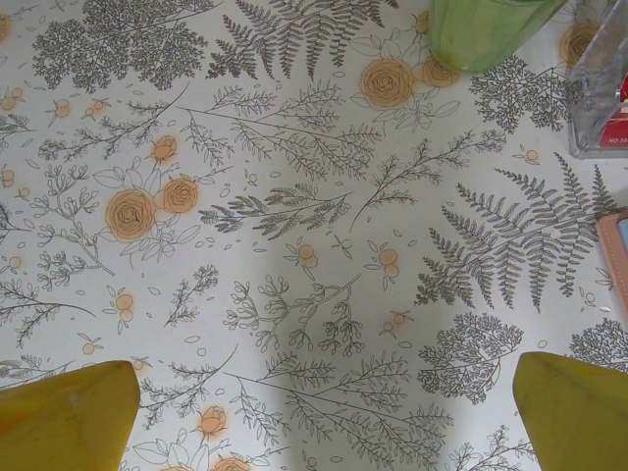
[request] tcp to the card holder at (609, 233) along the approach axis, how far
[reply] 16.1 centimetres along the approach axis.
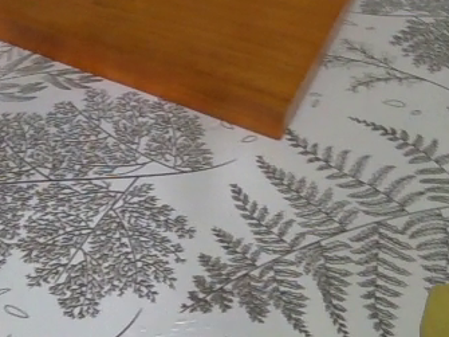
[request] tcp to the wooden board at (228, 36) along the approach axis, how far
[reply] 16.5 centimetres along the approach axis.
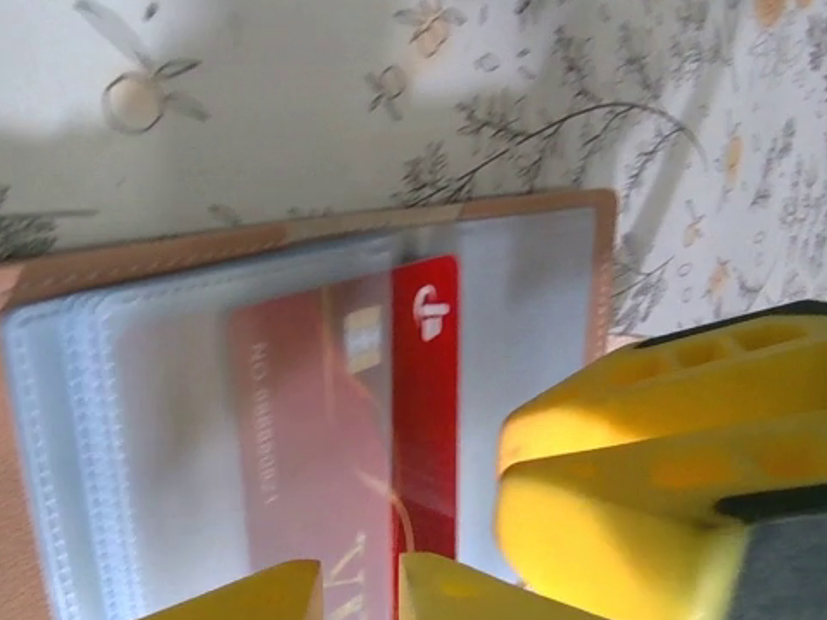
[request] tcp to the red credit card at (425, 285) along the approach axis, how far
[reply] 4.8 centimetres along the approach axis.
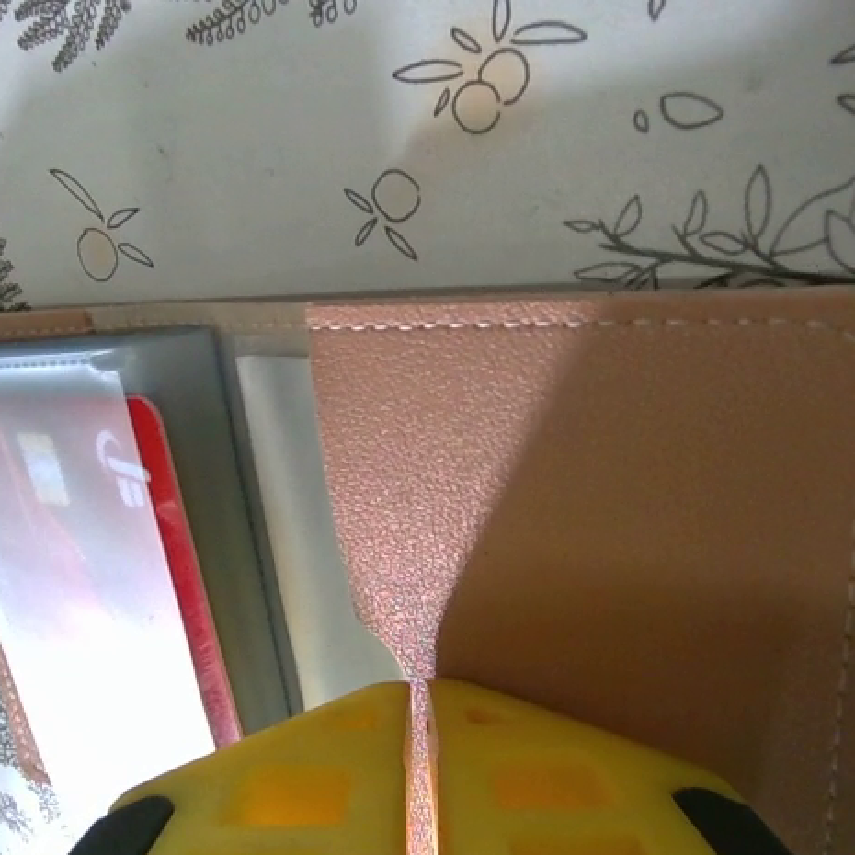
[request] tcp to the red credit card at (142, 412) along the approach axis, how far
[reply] 1.3 centimetres along the approach axis.
